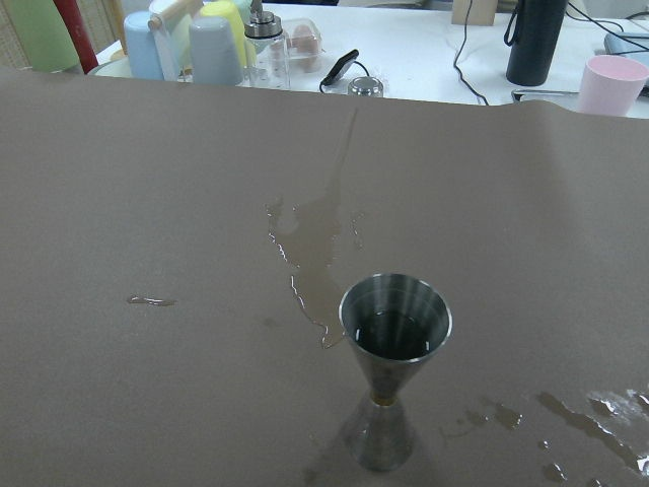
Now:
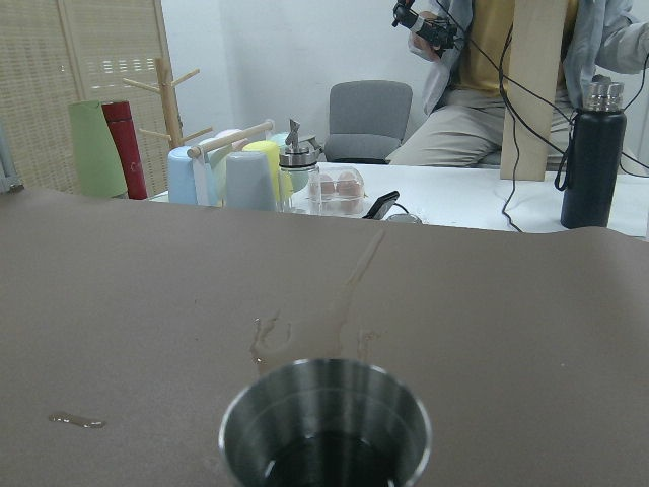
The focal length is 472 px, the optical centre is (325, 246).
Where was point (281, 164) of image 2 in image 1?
[247, 35]
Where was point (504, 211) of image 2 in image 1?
[455, 64]
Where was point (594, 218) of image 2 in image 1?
[536, 74]
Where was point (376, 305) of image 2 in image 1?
[361, 187]
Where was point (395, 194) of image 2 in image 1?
[355, 53]
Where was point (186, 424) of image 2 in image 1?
[238, 296]
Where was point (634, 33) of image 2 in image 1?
out of view
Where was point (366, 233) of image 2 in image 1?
[339, 112]
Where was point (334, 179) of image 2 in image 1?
[290, 33]
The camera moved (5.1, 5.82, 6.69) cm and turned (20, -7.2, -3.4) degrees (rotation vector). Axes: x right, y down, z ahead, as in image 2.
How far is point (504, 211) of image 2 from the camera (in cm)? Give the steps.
In image 1: (455, 64)
Lens distortion: small
Without the rotation = (455, 64) rotated by (-20, 7.2, 3.4) degrees = (516, 243)
Disparity in y = 243 − 211 = 32 px
Pixels from centre = 243 − 246 = -3 px
Depth = (focal length × move down − pixels from centre × move ahead) ÷ disparity = (472 × 5.82 − (-3) × 6.69) ÷ 32 = (2747.04 − (-20.07)) ÷ 32 = 2767.11 ÷ 32 = 86.5 cm
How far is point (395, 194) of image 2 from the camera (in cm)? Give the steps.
In image 1: (355, 53)
Lens distortion: small
Without the rotation = (355, 53) rotated by (-20, 7.2, 3.4) degrees = (417, 230)
Disparity in y = 230 − 194 = 36 px
Pixels from centre = 230 − 246 = -16 px
Depth = (focal length × move down − pixels from centre × move ahead) ÷ disparity = (472 × 5.82 − (-16) × 6.69) ÷ 36 = (2747.04 − (-107.04)) ÷ 36 = 2854.08 ÷ 36 = 79.3 cm
